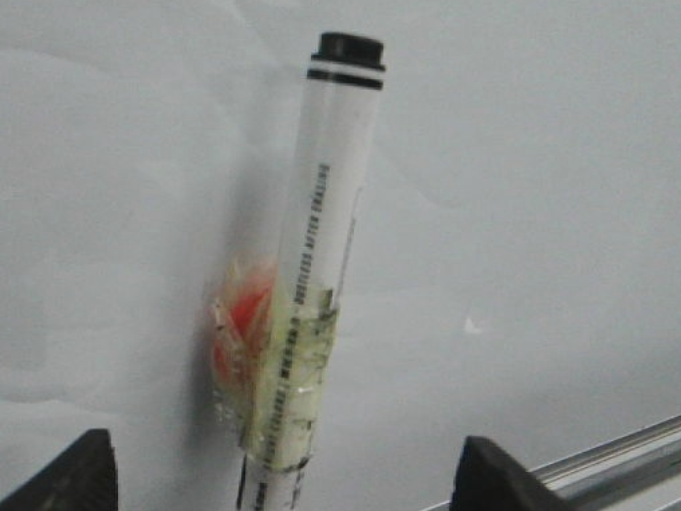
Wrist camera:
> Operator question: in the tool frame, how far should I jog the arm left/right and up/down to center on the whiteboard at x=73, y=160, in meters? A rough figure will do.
0.04 meters to the left / 0.05 meters up
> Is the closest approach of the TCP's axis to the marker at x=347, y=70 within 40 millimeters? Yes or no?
No
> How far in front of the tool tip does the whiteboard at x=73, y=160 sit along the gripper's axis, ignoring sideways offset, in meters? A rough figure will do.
0.04 meters
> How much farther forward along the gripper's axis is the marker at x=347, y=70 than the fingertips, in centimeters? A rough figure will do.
4 centimeters
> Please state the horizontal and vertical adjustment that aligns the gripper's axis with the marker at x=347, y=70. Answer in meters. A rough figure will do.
0.01 meters to the right / 0.07 meters up
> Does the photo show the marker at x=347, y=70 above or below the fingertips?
Above
